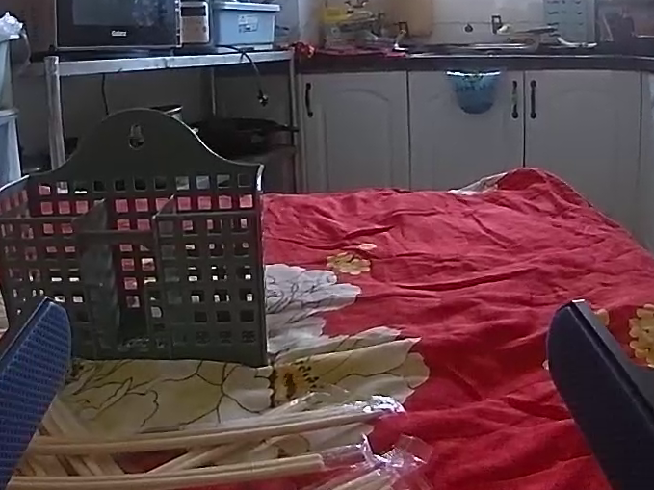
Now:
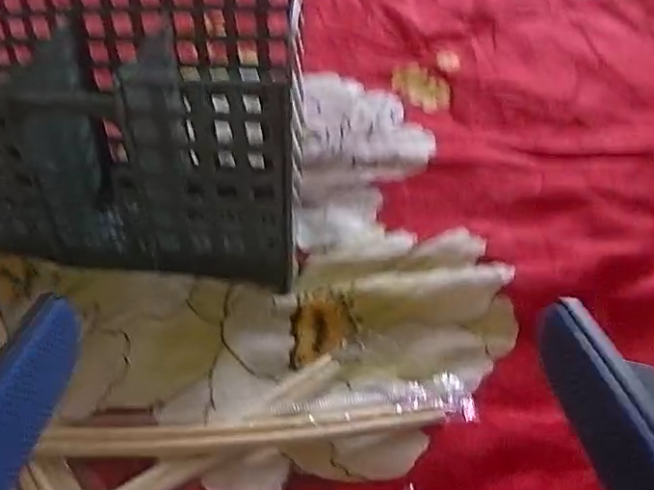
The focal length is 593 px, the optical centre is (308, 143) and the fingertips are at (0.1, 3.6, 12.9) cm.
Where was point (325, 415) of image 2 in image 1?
[300, 417]
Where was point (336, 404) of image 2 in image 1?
[307, 414]
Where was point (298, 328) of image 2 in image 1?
[274, 384]
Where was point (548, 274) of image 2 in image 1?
[446, 337]
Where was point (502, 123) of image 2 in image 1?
[409, 276]
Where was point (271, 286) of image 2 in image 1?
[252, 365]
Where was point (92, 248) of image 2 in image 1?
[122, 350]
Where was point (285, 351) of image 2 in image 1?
[267, 396]
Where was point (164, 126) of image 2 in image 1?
[179, 259]
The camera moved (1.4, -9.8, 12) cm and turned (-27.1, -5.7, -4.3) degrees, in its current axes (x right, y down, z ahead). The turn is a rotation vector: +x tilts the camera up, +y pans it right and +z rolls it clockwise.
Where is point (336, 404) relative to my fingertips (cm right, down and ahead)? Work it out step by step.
Match in image 1: (307, 414)
Lens distortion: significant, but it mostly cancels in the depth
Without the rotation = (307, 414) rotated by (27.1, 5.7, 4.3) degrees = (356, 119)
Shift in y = 119 - 404 = -285 px
Pixels from centre = 119 - 143 = -24 px
Depth = (focal length * move down - pixels from centre * move ahead) / shift = (593 * (-9.8) - (-24) * 12) / (-285) = (-5811.4 - (-288)) / (-285) = -5523.4 / (-285) = 19.4 cm
Right of the camera ~ 1.0 cm
Down from the camera ~ 9.2 cm
Offset = (right, down, depth) - fingertips = (1.0, 9.2, 19.4) - (0.1, 3.6, 12.9) = (0.9, 5.6, 6.5) cm
Between the fingers? no
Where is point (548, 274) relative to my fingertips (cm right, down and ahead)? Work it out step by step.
Match in image 1: (446, 337)
Lens distortion: significant, but it mostly cancels in the depth
Without the rotation = (446, 337) rotated by (27.1, 5.7, 4.3) degrees = (499, 62)
Shift in y = 62 - 274 = -212 px
Pixels from centre = 62 - 143 = -81 px
Depth = (focal length * move down - pixels from centre * move ahead) / shift = (593 * (-9.8) - (-81) * 12) / (-212) = (-5811.4 - (-972)) / (-212) = -4839.4 / (-212) = 22.8 cm
Right of the camera ~ 10.0 cm
Down from the camera ~ 5.5 cm
Offset = (right, down, depth) - fingertips = (10.0, 5.5, 22.8) - (0.1, 3.6, 12.9) = (9.9, 1.9, 9.9) cm
Between the fingers? no
